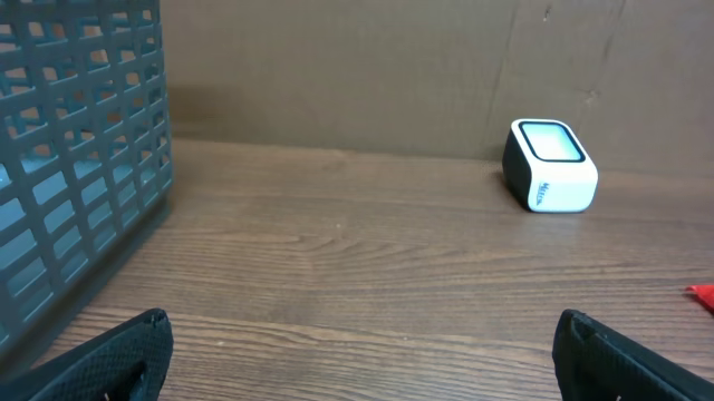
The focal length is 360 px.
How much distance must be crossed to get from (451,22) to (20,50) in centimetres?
48.2

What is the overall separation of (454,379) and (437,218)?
0.704 ft

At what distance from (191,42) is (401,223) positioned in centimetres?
43.8

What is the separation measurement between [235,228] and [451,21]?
0.411 meters

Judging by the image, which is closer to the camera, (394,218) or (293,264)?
(293,264)

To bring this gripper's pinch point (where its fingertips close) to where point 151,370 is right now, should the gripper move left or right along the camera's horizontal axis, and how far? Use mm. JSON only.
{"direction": "left", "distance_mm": 49}

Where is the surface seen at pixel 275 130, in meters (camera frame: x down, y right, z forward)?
(-0.122, -0.144, 0.625)

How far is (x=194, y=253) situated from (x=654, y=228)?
54.3 cm

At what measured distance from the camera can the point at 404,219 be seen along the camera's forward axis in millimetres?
439

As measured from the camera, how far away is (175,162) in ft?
1.796

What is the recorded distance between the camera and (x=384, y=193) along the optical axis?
19.47 inches

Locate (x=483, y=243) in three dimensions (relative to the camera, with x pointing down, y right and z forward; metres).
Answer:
(0.047, 0.140, 0.406)

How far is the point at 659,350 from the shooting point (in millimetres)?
292

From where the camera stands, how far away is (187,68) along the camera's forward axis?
23.03 inches

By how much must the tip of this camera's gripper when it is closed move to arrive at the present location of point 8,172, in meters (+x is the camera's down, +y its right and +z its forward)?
(-0.051, -0.200, 0.110)

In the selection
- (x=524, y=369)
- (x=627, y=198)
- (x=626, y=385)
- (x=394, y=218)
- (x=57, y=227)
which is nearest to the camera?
(x=626, y=385)

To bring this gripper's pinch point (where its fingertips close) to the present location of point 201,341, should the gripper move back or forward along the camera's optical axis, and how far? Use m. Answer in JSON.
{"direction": "forward", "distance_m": 0.183}

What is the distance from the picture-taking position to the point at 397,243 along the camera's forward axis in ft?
1.307

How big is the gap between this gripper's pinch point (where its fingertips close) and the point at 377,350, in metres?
0.202

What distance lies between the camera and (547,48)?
52.2cm

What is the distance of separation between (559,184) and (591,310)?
0.177m

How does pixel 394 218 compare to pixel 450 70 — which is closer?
pixel 394 218

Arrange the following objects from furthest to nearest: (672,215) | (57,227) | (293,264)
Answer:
(672,215) → (293,264) → (57,227)

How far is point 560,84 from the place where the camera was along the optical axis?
1.787 feet

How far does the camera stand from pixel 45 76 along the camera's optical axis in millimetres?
224

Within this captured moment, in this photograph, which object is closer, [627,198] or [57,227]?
[57,227]

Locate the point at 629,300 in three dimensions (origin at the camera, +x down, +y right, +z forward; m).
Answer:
(0.093, 0.256, 0.339)
